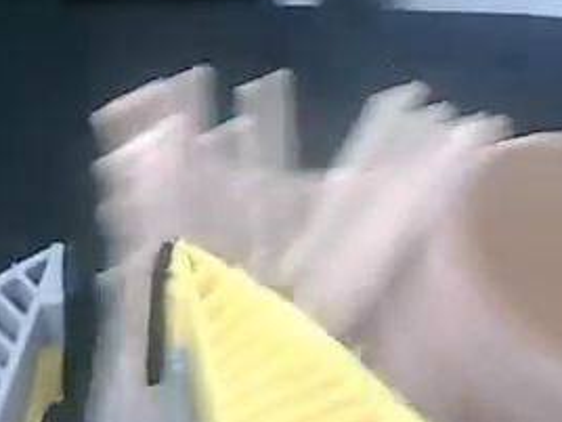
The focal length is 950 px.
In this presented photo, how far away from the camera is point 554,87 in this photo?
1.789 ft

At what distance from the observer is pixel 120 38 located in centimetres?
47.6

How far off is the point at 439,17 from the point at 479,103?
0.218ft

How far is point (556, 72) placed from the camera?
1.816 ft

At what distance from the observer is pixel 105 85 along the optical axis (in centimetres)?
45.5

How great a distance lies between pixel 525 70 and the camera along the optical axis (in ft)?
1.791

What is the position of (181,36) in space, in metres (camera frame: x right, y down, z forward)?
(-0.051, -0.090, 0.488)

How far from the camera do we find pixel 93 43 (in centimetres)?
46.9

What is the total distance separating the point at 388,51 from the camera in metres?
0.525

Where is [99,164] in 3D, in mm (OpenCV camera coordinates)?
(-81, -20, 425)

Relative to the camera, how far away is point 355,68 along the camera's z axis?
0.510 metres

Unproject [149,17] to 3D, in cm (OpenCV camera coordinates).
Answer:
(-6.8, -10.1, 49.1)

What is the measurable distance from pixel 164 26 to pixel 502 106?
18.5 centimetres

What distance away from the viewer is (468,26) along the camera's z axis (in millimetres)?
557
